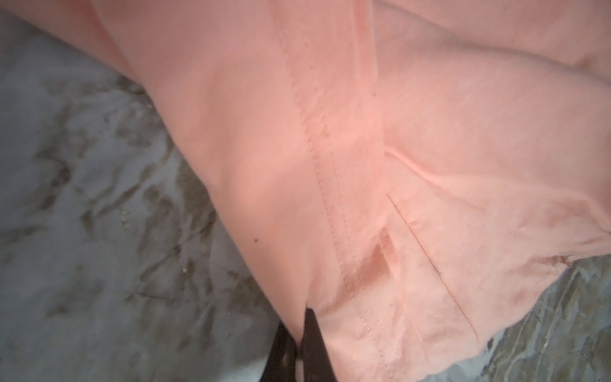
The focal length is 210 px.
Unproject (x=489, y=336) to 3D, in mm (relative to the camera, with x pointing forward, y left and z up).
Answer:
(124, -109, -74)

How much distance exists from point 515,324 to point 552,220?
0.206 ft

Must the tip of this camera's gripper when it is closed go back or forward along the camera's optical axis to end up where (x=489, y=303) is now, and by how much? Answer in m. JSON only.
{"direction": "forward", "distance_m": 0.023}

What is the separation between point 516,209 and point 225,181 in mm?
142

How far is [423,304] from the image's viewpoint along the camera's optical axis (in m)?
0.109

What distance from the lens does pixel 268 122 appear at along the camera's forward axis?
0.077 metres

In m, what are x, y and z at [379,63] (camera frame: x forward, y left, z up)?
(0.083, -0.030, 0.049)

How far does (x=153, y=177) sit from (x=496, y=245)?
0.161 metres

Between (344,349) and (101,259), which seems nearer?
(101,259)

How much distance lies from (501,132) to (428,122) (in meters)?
0.040

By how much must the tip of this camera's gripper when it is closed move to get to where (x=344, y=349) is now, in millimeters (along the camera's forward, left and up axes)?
(9, -21, -16)

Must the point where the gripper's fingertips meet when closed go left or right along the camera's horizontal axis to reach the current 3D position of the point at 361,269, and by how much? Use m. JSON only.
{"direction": "right", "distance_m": 0.028}

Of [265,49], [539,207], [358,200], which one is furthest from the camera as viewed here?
[539,207]

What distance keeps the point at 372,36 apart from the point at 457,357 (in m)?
0.157

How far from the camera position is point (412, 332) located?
0.111 metres

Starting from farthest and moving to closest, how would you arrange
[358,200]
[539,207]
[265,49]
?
1. [539,207]
2. [358,200]
3. [265,49]

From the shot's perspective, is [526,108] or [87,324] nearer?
[87,324]

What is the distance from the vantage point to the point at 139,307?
0.271 feet

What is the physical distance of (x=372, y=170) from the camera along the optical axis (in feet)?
0.293

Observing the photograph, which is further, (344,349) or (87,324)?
(344,349)

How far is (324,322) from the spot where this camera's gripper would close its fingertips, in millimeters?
12

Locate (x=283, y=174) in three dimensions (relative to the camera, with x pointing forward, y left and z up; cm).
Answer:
(8.2, 0.7, 0.9)

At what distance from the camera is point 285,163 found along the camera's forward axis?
82mm

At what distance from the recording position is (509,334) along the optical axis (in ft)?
0.428

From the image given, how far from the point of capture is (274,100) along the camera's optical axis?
2.98 inches

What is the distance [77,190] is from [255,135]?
0.064 metres

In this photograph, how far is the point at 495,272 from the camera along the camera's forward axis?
114 millimetres
